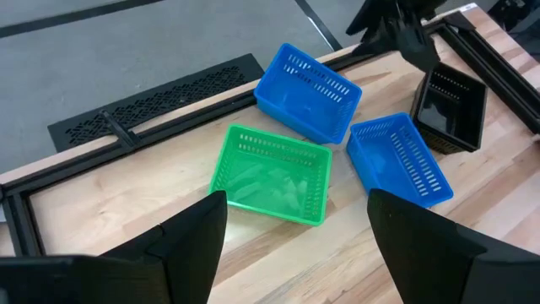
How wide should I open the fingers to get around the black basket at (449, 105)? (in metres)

0.131 metres

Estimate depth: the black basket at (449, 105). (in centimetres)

The black basket at (449, 105) sits about 55.1 centimetres away.

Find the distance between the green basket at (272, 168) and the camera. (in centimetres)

It's 44.0 centimetres away.

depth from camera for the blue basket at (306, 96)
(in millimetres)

I'd estimate 500 millimetres.

